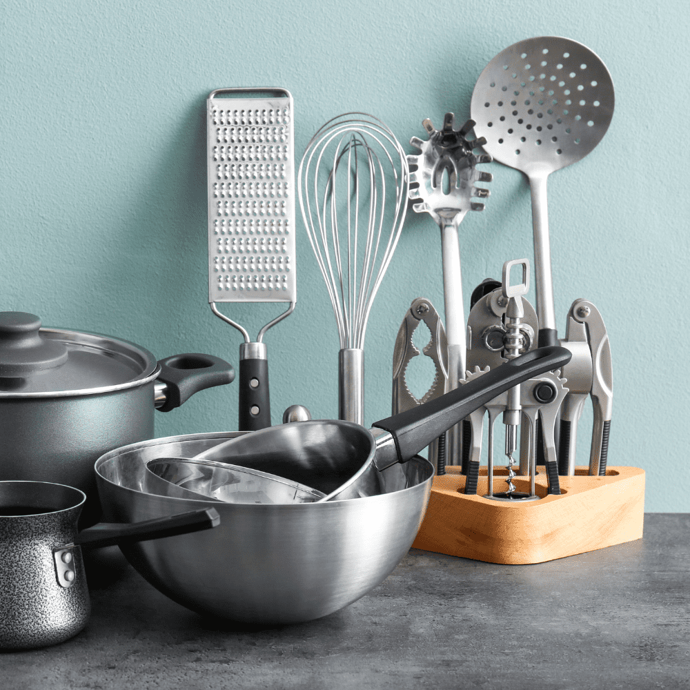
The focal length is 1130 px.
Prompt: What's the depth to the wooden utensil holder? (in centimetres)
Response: 78.3 centimetres

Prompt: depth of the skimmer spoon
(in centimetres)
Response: 93.3 centimetres

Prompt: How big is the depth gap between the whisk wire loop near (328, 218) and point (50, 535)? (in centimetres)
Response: 30.2 centimetres

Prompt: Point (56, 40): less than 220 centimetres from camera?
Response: yes

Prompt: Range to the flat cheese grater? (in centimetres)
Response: 91.1 centimetres

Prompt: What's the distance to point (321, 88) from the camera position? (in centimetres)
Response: 93.5 centimetres

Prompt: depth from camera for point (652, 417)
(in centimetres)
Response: 97.4 centimetres

